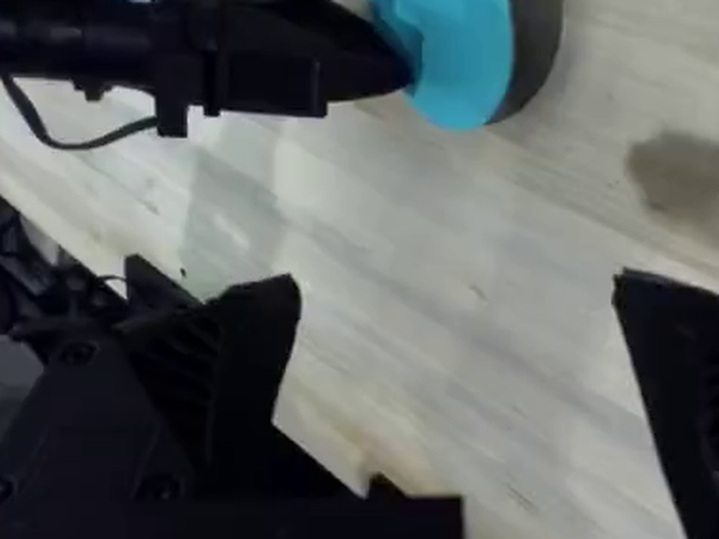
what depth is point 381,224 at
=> Point 381,224 sits 448 mm from the camera.
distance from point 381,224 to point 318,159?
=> The distance separating point 381,224 and point 318,159 is roughly 65 mm.
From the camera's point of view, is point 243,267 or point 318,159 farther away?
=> Comparing point 318,159 with point 243,267, the object at greater depth is point 243,267.
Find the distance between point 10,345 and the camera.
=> Measured from the camera, point 10,345 is 539 mm away.
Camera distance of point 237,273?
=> The range from the camera to point 237,273 is 588 mm.
